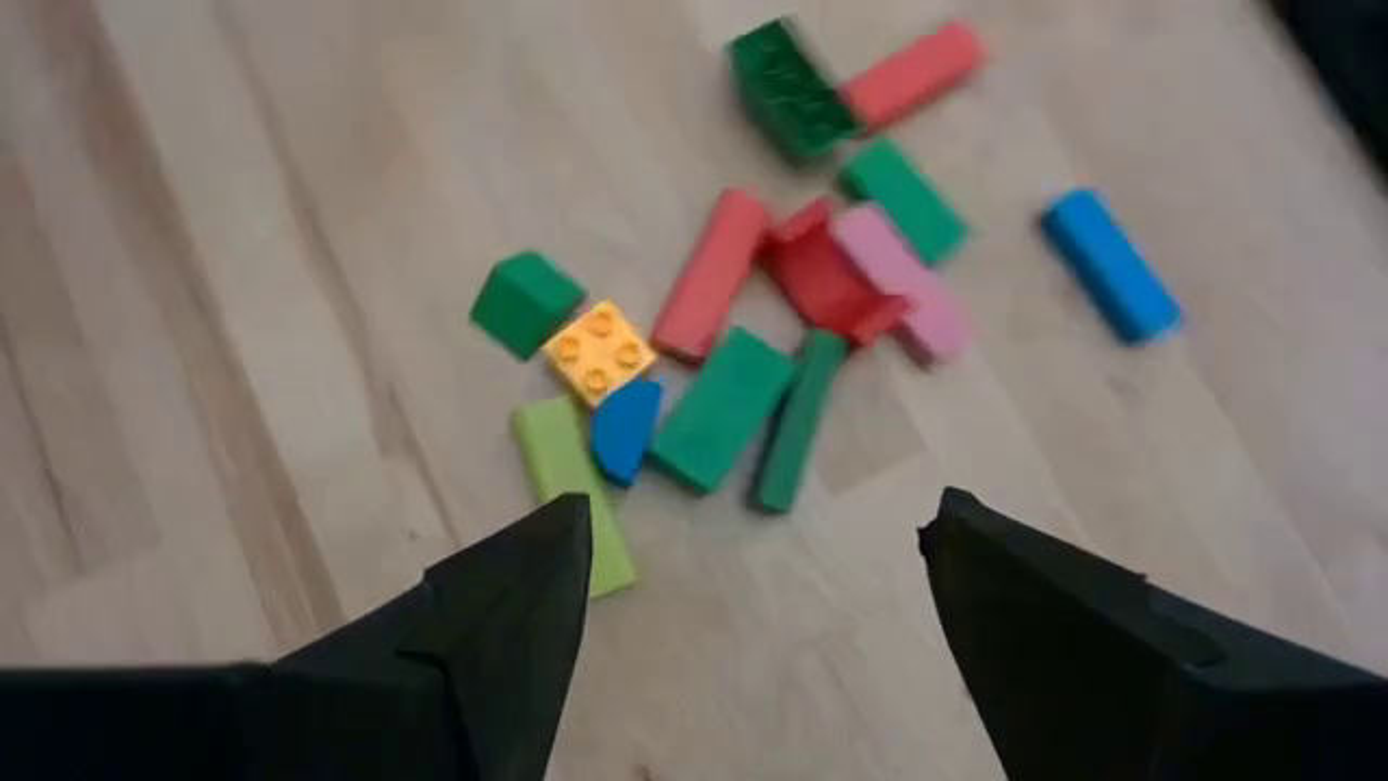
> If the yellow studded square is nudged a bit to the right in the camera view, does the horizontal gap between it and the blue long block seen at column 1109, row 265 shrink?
yes
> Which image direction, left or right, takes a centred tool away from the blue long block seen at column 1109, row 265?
left
